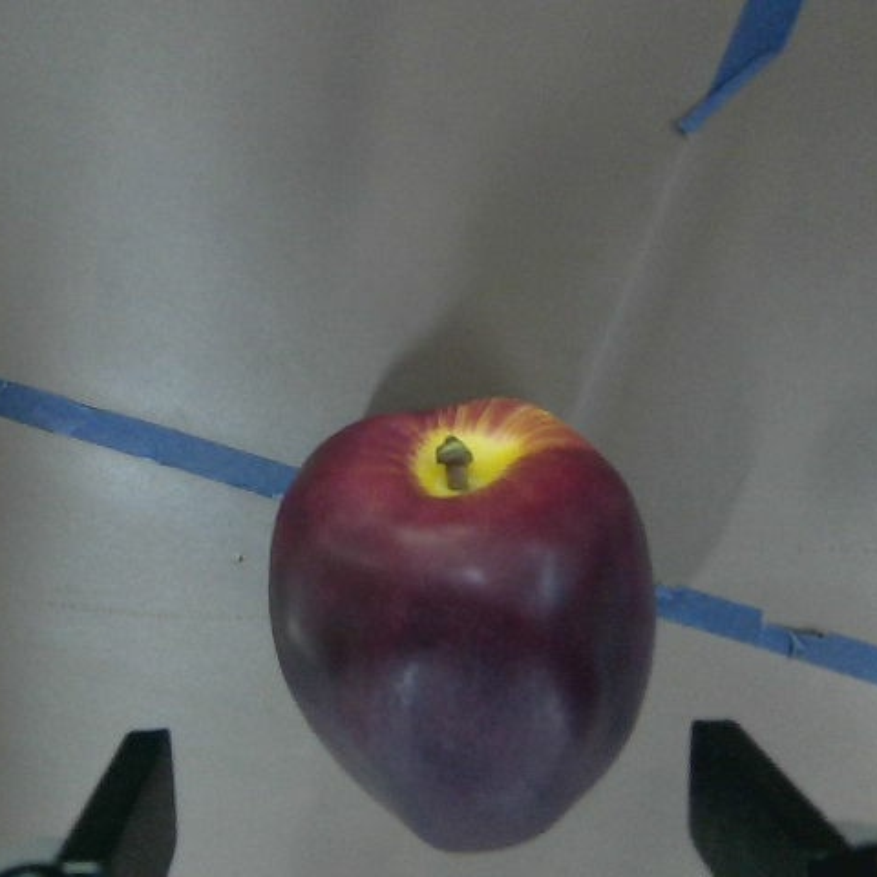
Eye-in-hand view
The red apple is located 3.8 cm from the end effector's fingertips.
